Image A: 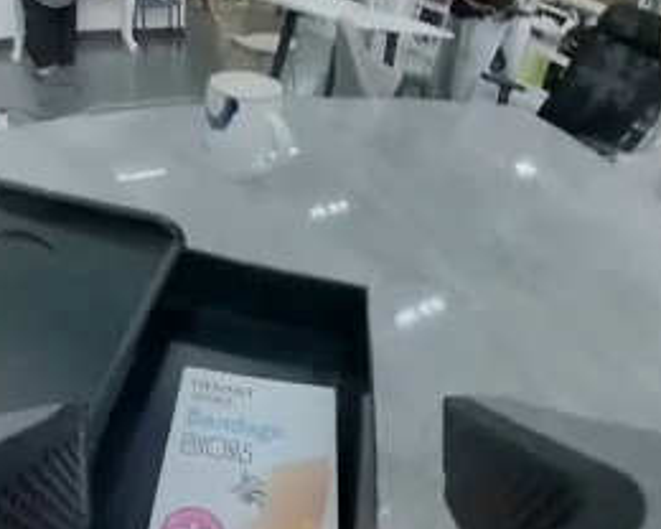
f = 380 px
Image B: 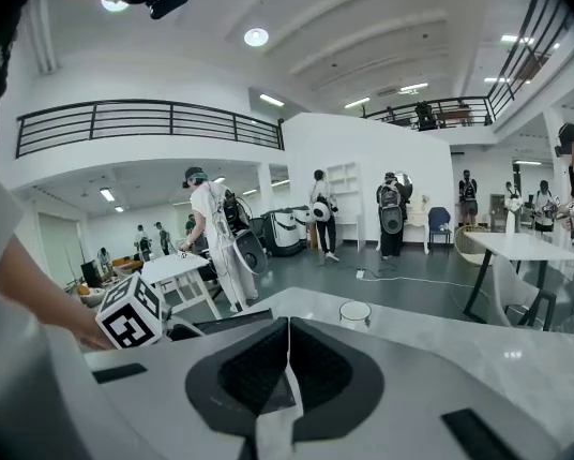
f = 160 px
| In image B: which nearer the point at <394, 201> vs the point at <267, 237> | The point at <394, 201>. |
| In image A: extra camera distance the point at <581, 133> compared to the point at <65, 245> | 1331 mm. |
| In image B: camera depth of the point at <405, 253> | 2675 mm. |
